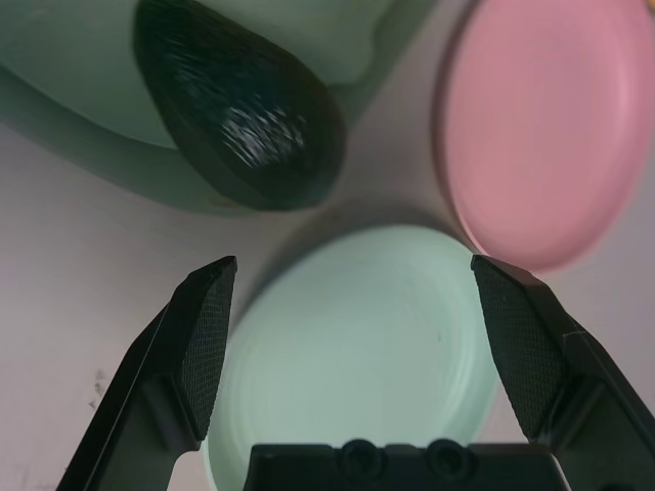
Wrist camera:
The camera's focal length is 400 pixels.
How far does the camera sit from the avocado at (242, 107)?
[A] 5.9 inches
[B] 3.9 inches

A

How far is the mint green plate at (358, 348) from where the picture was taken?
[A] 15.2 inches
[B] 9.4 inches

B

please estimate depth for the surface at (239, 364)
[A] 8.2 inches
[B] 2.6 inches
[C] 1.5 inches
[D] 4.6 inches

A

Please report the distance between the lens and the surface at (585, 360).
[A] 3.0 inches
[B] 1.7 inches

A

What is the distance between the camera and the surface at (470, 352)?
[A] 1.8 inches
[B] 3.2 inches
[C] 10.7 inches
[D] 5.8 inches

C

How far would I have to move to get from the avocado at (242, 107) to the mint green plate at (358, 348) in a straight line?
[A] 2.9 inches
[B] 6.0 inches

B

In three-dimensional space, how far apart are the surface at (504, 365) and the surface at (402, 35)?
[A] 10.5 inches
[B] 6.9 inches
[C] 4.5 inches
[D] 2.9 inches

B

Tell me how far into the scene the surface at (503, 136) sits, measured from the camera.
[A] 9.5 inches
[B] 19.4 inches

A

